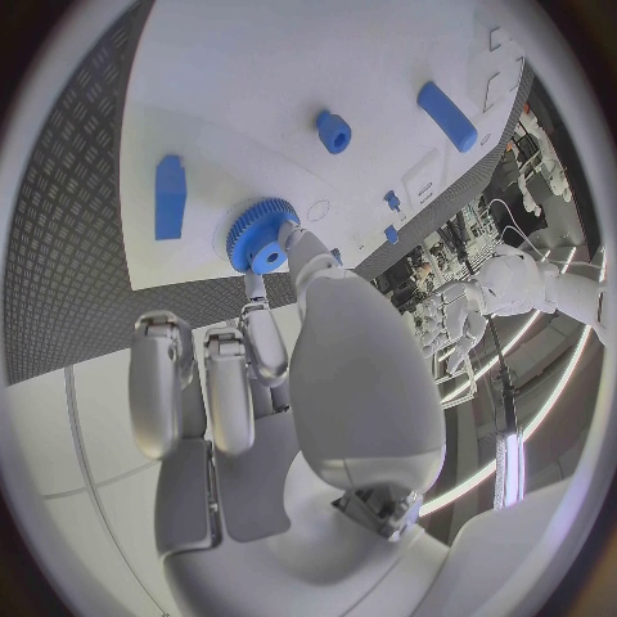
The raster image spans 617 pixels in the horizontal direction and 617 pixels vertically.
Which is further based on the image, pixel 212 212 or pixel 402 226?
pixel 402 226

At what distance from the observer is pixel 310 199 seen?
0.132 m

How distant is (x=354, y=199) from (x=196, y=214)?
143 millimetres

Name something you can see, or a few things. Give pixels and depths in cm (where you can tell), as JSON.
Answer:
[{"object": "board", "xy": [246, 90]}, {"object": "gear", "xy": [262, 234], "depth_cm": 11.6}]

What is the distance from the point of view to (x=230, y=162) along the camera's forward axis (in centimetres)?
7.5

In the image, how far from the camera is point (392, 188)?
0.169 meters

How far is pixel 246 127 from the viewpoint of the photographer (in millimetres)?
63

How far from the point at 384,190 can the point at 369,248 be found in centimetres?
17.2

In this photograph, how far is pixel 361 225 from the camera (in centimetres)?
22.3

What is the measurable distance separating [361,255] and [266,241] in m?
0.275

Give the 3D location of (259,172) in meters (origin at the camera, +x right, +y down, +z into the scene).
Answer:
(-0.025, -0.064, 0.089)

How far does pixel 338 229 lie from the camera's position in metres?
0.201

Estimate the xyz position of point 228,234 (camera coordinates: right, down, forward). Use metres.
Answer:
(-0.055, -0.044, 0.119)

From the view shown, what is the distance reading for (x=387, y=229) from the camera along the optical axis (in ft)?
0.901

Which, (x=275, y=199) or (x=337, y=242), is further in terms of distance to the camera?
(x=337, y=242)

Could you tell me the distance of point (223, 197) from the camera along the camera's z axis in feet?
0.299

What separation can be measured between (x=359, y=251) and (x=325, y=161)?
0.234 m

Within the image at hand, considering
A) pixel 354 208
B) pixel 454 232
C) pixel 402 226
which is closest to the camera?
pixel 354 208
